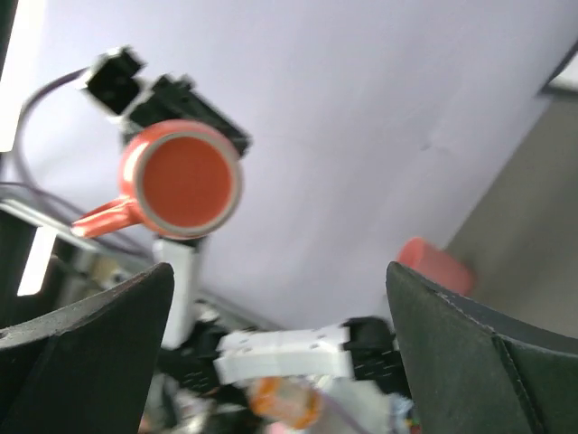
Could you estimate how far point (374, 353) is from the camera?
1.582 feet

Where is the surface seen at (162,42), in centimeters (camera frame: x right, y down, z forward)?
(-25.3, -35.4, 69.9)

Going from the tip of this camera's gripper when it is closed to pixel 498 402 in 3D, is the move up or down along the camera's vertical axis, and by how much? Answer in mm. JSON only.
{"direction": "down", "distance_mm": 17}

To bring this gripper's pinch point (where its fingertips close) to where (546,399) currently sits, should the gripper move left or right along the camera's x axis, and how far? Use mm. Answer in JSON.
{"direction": "right", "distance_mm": 47}

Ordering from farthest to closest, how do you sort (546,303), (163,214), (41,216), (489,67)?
(41,216)
(489,67)
(546,303)
(163,214)

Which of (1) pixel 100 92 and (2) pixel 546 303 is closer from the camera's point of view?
(1) pixel 100 92

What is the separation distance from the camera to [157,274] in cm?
12.8

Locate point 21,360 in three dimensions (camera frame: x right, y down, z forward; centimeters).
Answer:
(-4.8, 2.5, 6.3)

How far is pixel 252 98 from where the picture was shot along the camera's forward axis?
720mm

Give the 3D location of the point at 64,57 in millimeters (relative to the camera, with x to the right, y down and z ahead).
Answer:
(-466, -337, 726)

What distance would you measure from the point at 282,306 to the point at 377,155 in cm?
42.9

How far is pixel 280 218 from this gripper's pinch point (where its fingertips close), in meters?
0.654

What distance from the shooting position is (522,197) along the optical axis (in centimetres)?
54.3

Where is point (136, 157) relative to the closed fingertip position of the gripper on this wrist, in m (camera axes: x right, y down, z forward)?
(-0.074, -0.052, 0.030)

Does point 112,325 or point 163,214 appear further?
point 163,214

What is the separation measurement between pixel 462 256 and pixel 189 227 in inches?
21.89

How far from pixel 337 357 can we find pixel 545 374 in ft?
1.523

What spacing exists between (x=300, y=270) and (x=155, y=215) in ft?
2.210

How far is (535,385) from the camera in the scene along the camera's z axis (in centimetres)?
6.1

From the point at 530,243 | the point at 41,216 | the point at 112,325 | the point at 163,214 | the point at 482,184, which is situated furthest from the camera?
the point at 41,216

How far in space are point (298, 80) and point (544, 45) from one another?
45.2 cm

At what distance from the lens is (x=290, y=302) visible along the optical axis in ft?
2.865

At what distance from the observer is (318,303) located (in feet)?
2.846

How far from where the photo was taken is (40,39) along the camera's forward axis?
71.9 centimetres

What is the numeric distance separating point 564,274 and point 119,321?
19.16 inches

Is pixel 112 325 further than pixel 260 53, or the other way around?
pixel 260 53

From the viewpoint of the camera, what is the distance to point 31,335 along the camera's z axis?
73 millimetres
